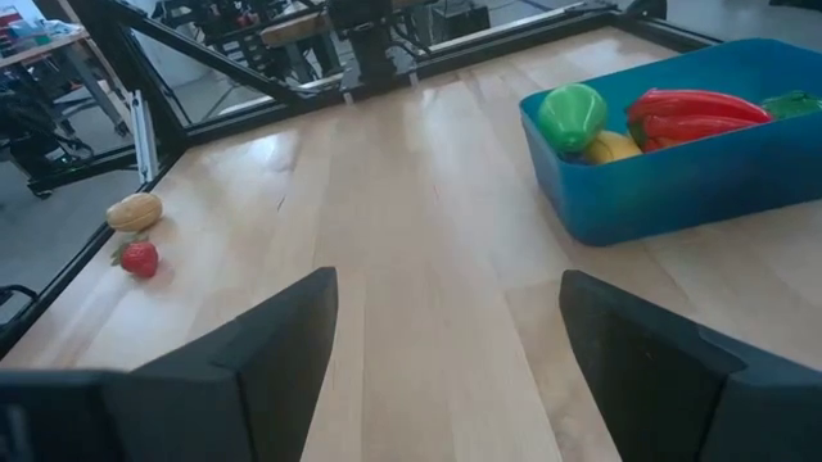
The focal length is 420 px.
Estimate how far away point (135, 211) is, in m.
0.470
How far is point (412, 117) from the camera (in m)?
0.551
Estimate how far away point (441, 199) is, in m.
0.378
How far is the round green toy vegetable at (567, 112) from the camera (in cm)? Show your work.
Actual span ≈ 4.8 cm
Edge pixels: (549, 94), (593, 138)
Span in pixels = √((593 - 549)² + (138 - 94)²) = 62 px
Depth = focal length × actual span / span in pixels = 420 × 4.8 / 62 = 32.5 cm
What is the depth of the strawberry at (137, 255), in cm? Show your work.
Actual span ≈ 3.6 cm
Edge pixels: (121, 248), (157, 265)
Span in pixels = √((157 - 121)² + (265 - 248)²) = 40 px
Depth = focal length × actual span / span in pixels = 420 × 3.6 / 40 = 37.8 cm
